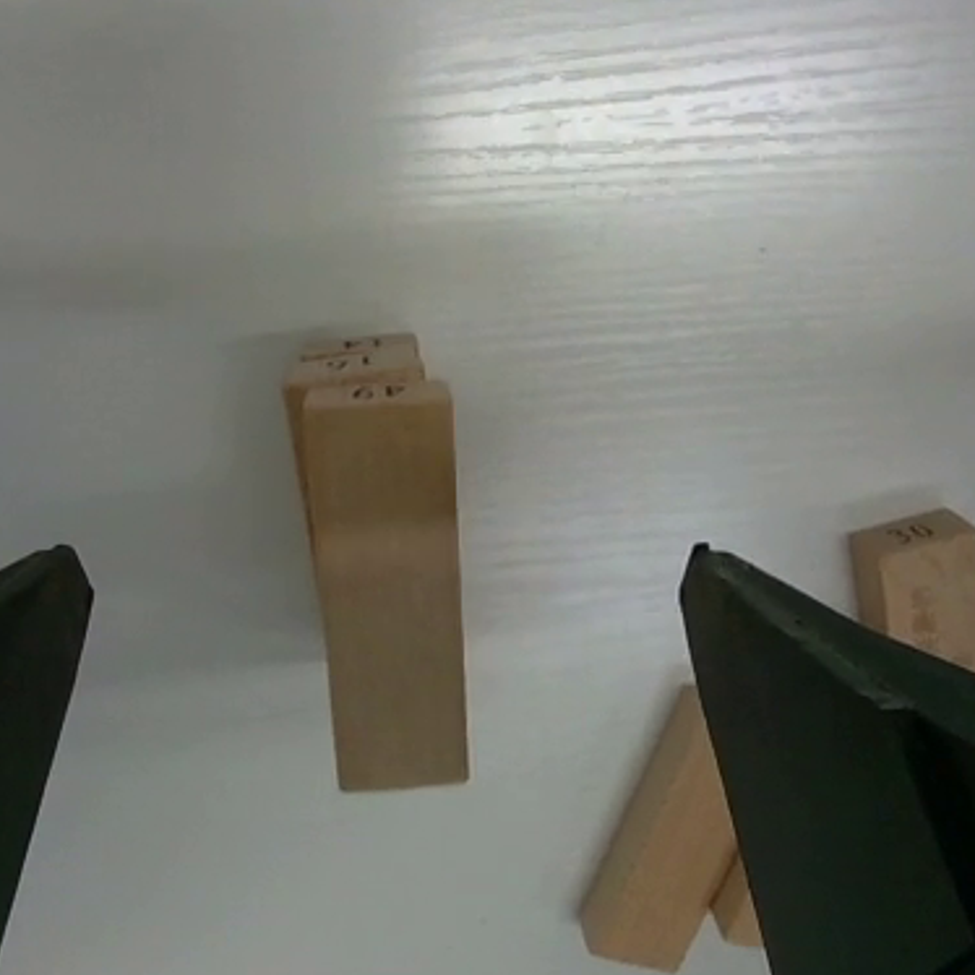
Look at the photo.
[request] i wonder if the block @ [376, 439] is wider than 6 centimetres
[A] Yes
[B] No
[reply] B
